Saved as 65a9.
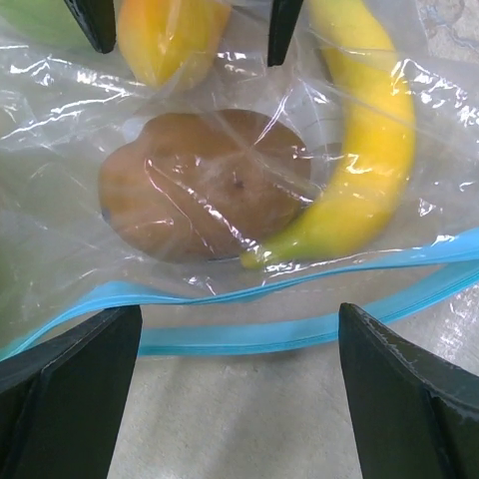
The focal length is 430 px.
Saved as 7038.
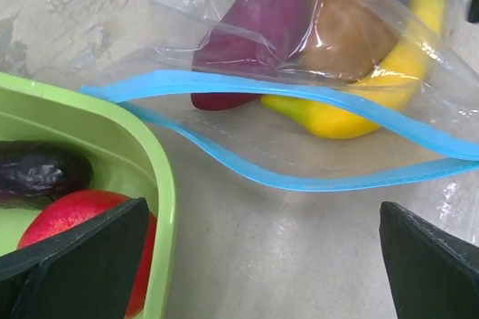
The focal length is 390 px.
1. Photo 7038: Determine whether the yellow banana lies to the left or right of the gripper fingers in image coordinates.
right
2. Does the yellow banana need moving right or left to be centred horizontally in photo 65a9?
left
